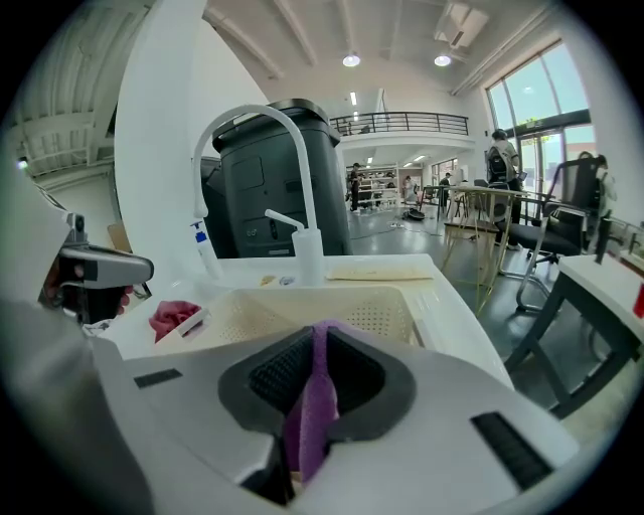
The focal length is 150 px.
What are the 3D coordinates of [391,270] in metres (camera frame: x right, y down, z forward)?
(0.138, 0.030, 0.289)

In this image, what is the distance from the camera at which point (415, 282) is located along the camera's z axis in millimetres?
249

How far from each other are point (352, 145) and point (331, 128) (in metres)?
5.121

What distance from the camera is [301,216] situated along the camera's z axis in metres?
0.587

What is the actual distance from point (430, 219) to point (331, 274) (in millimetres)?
3514

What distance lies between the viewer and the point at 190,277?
400 mm

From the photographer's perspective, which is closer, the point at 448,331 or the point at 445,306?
the point at 448,331

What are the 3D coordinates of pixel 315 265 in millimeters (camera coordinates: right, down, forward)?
(-15, 19, 289)

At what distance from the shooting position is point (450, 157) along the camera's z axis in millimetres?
3803

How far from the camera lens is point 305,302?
0.933 feet

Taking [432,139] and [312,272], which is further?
[432,139]

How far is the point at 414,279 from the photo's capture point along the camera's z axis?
0.256m

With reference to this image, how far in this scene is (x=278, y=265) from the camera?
1.305 feet

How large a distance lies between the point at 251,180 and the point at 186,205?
26.6 cm

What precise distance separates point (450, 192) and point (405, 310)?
4.043m

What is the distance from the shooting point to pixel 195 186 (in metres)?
0.211

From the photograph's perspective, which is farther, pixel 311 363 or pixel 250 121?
pixel 250 121
